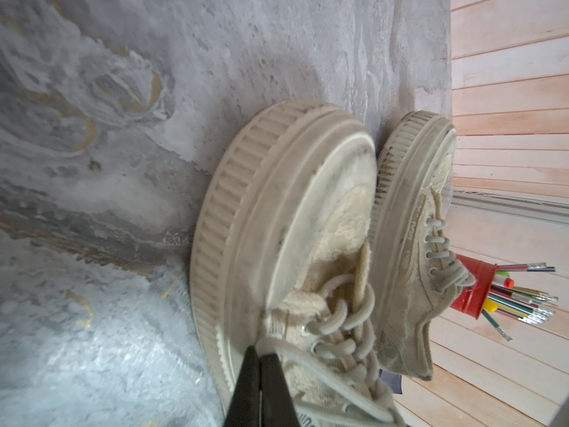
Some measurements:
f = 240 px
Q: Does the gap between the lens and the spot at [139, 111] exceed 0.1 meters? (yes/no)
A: No
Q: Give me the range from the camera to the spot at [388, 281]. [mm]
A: 232 millimeters
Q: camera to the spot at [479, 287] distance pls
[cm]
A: 41.0 centimeters
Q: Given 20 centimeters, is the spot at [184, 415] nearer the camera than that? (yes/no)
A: Yes
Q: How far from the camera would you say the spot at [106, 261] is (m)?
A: 0.079 meters
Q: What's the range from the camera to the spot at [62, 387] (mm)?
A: 76 millimeters
